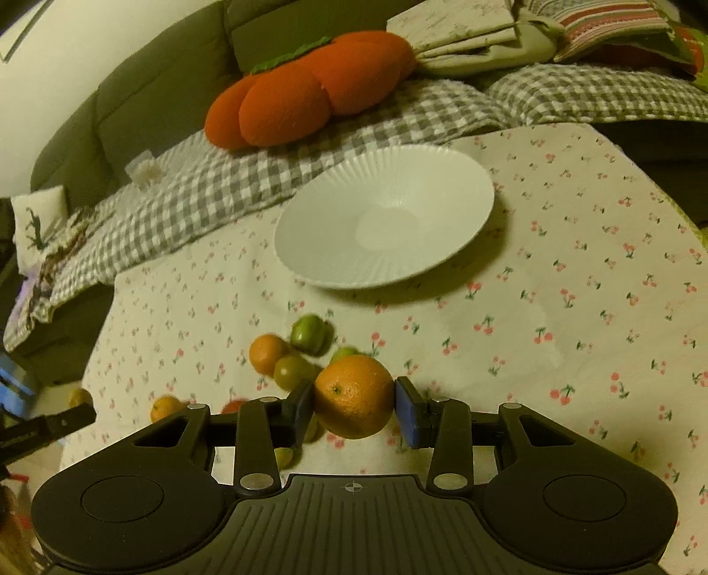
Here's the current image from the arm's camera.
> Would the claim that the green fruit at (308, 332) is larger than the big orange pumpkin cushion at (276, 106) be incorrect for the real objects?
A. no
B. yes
B.
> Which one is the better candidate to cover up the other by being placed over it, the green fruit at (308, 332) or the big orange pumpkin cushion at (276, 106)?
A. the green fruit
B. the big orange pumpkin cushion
B.
